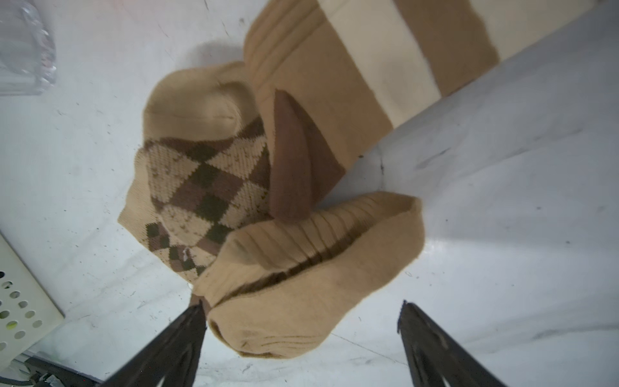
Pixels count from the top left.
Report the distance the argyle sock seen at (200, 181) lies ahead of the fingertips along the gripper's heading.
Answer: 1.5 in
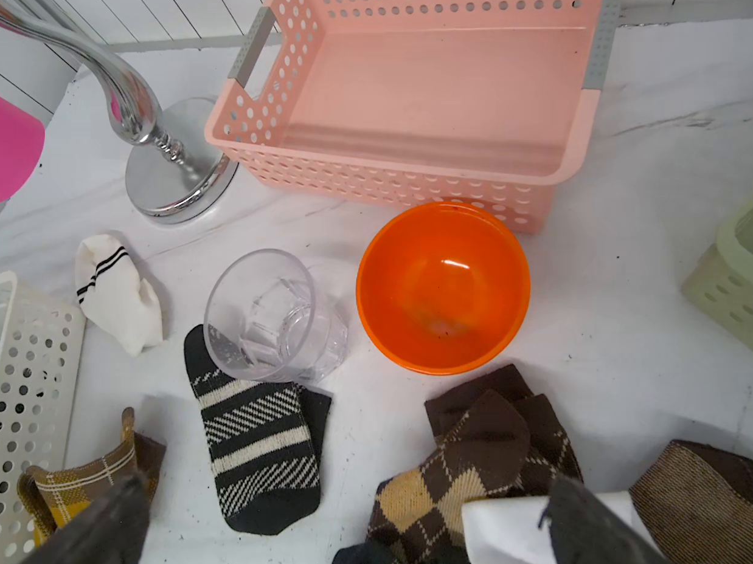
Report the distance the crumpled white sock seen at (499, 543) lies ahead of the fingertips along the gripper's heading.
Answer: 2.8 in
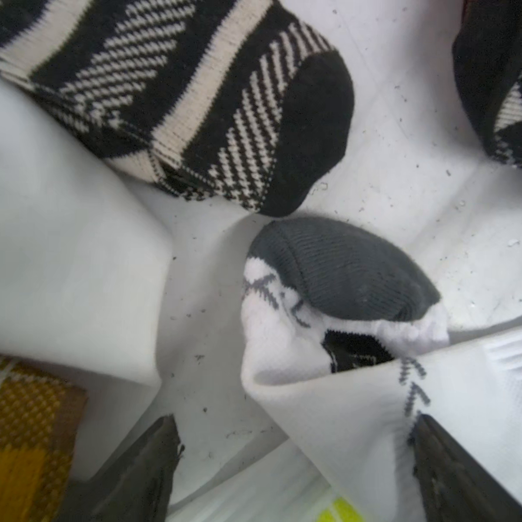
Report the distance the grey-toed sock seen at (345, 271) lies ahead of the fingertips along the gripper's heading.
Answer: 1.1 in
